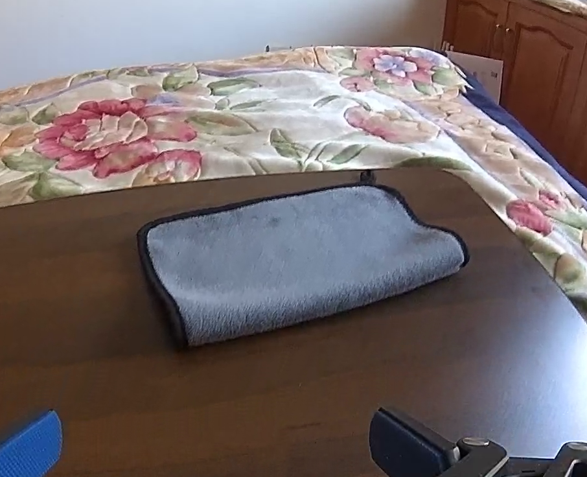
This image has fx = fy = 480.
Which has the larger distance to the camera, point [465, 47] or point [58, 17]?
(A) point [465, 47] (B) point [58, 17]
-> A
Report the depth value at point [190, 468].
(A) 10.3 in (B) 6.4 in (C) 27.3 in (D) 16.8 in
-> A
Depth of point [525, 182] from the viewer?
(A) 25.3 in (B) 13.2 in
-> A
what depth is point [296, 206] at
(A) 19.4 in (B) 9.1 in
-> A
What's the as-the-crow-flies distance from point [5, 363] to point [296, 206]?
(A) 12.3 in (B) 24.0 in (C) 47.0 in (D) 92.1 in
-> A
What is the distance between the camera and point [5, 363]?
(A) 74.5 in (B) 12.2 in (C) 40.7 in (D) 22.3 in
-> B
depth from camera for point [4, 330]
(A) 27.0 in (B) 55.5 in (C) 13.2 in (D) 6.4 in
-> C
